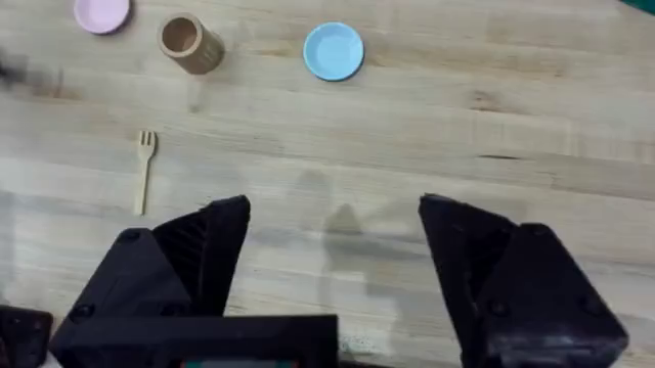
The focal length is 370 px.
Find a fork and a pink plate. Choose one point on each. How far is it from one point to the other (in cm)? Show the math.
Fork: at (146, 143), depth: about 50.7 cm
Pink plate: at (100, 14), depth: about 52.3 cm
Offset in the image plane: about 19.6 cm
Depth offset = 52.3 - 50.7 = 1.6 cm
Total distance = sqrt(offset in the image plane^2 + depth offset^2) = sqrt(19.6^2 + 1.6^2) = 19.7 cm
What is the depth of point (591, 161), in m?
0.470
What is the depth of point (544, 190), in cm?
47.0
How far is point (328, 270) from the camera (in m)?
0.478
